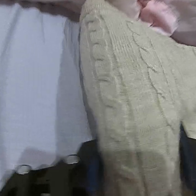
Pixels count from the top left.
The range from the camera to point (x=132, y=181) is 8.0 centimeters.
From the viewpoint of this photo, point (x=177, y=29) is 23.9 centimeters away.
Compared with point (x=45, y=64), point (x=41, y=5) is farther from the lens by 2.6 centimeters.
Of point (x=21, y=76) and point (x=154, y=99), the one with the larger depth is point (x=21, y=76).
